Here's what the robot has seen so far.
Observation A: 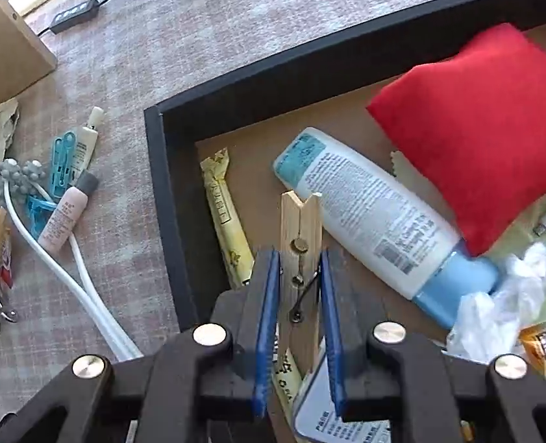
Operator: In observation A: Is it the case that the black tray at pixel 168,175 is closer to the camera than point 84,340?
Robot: Yes.
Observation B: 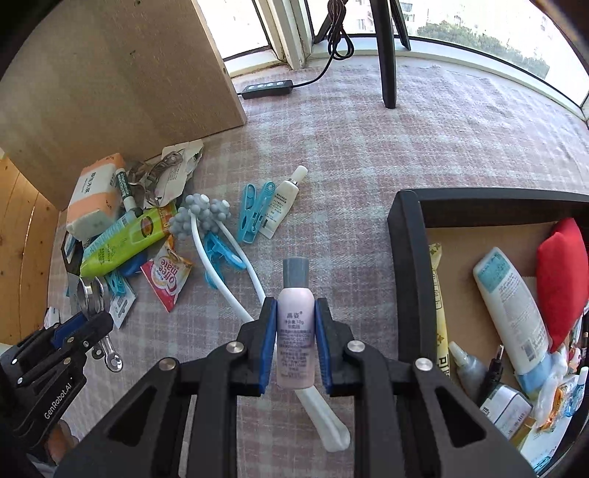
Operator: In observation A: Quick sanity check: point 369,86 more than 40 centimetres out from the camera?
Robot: No.
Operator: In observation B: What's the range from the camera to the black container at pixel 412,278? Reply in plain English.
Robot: The camera is separated from the black container at pixel 412,278 by 11.8 centimetres.
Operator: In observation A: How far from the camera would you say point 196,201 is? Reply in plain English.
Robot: Point 196,201 is at a depth of 24.0 centimetres.
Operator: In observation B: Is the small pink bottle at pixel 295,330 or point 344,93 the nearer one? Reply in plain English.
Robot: Depth-wise, of the small pink bottle at pixel 295,330 and point 344,93, the nearer is the small pink bottle at pixel 295,330.
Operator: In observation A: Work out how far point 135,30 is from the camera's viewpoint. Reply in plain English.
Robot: From the lens, point 135,30 is about 31.8 centimetres away.
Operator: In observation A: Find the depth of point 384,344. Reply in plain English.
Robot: The range from the camera to point 384,344 is 7.7 centimetres.
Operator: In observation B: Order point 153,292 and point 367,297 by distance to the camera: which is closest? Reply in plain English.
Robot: Of point 153,292 and point 367,297, the camera is closer to point 367,297.
